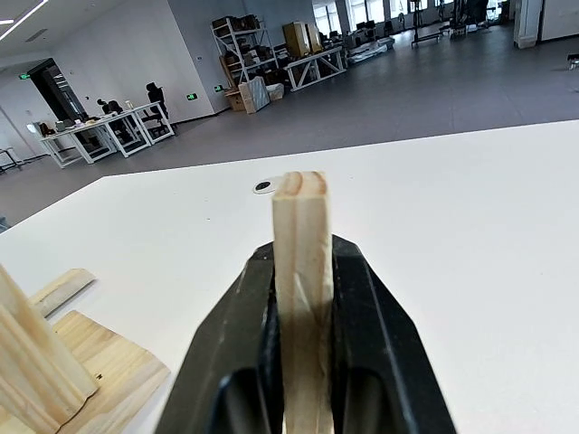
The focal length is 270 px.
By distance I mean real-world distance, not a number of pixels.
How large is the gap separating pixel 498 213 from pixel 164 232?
1.470 ft

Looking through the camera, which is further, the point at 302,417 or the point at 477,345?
the point at 477,345

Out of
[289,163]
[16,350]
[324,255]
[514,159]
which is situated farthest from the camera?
[289,163]

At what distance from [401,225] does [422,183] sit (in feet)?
0.293

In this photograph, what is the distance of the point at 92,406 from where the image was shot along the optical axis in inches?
7.15

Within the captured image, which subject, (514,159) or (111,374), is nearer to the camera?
(111,374)

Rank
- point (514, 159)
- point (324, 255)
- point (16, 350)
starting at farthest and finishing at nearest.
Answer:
point (514, 159)
point (16, 350)
point (324, 255)

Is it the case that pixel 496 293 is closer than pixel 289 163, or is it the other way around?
pixel 496 293

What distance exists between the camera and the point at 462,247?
25.2 cm

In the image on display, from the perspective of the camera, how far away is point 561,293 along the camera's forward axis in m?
0.194

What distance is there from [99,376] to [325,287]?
0.230 metres

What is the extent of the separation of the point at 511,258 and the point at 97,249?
0.563m

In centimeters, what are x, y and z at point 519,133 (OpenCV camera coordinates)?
(30.5, -13.4, 38.2)

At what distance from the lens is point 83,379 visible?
0.602 ft

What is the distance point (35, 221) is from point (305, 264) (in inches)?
35.66

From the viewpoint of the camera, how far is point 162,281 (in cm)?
33.5

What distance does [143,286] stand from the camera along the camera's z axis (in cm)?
33.9

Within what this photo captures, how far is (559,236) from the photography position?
233 mm

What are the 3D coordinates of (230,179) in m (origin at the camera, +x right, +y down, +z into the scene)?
(-0.141, -0.102, 0.553)

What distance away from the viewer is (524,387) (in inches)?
6.19

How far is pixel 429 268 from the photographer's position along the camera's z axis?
0.799 ft

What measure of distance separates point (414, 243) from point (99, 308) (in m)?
0.362

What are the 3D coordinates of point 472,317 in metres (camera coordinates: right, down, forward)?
(0.124, 0.063, 0.198)
